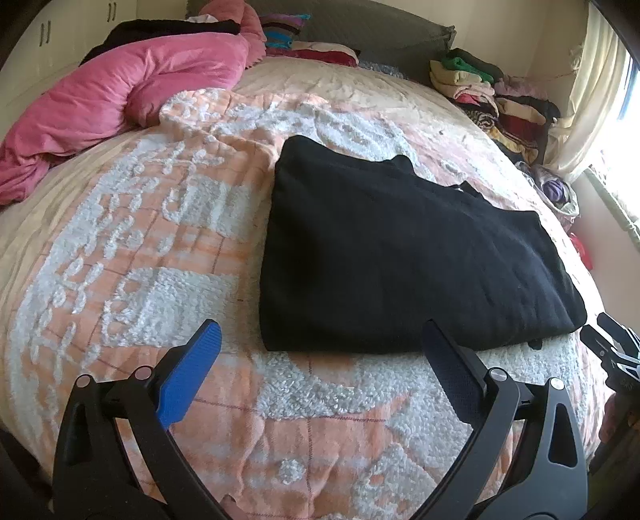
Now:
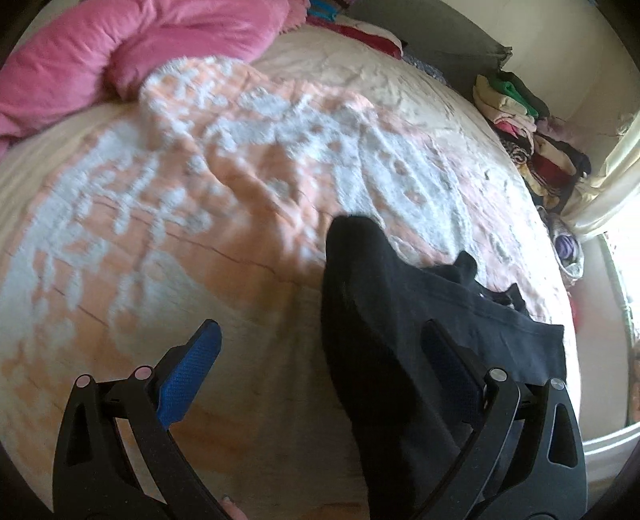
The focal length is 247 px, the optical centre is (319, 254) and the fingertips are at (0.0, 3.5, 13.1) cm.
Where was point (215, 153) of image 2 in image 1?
[219, 135]
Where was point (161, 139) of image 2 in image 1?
[184, 133]
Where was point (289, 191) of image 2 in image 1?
[268, 142]
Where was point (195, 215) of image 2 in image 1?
[214, 158]
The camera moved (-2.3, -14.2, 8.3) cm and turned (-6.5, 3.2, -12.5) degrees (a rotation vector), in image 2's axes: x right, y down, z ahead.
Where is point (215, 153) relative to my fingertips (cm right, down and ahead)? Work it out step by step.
In image 1: (219, 135)
Lens distortion: too large to triangulate
Estimated depth ~ 19.2 cm
Right of the camera ~ -9.3 cm
Down from the camera ~ -9.0 cm
Offset = (right, down, depth) - fingertips = (-9.3, -9.0, 19.2) - (0.0, 3.5, 13.1) = (-9.3, -12.5, 6.1) cm
Between the fingers? no
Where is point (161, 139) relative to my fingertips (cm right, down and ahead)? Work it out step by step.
In image 1: (184, 133)
Lens distortion: too large to triangulate
Estimated depth ~ 17.2 cm
Right of the camera ~ -14.3 cm
Down from the camera ~ -10.4 cm
Offset = (right, down, depth) - fingertips = (-14.3, -10.4, 17.2) - (0.0, 3.5, 13.1) = (-14.3, -13.9, 4.1) cm
Between the fingers? no
